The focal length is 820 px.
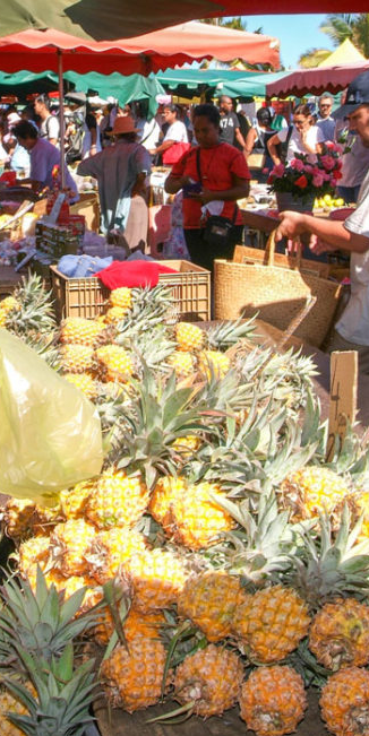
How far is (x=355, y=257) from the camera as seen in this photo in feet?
13.2

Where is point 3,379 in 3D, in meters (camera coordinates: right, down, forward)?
(-0.47, 0.03, 2.14)

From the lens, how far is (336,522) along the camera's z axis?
2027 mm

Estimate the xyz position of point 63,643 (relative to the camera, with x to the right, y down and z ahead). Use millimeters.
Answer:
(-272, 625, 1871)

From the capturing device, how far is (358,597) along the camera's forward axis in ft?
6.33

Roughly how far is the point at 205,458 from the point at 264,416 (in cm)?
21

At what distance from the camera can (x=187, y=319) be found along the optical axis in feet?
15.7

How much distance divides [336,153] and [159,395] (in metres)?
5.92

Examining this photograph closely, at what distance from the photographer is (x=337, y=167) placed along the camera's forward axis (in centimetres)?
771

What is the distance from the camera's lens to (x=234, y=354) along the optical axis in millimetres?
3366

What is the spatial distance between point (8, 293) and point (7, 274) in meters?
0.16

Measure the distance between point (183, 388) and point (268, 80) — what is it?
669 inches

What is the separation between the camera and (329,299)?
4359 mm

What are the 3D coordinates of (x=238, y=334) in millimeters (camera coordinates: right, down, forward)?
(242, -153, 3669)

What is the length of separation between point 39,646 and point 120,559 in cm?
32

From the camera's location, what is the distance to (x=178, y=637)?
1.94 m

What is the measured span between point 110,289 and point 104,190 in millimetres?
4613

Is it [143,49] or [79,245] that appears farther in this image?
[143,49]

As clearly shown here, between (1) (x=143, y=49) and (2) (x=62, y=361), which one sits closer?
(2) (x=62, y=361)

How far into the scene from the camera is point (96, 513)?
2.20 metres

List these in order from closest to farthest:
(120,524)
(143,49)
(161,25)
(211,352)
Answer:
1. (120,524)
2. (211,352)
3. (161,25)
4. (143,49)

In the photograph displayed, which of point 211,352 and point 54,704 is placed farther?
point 211,352

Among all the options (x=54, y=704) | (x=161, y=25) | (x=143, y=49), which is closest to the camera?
(x=54, y=704)
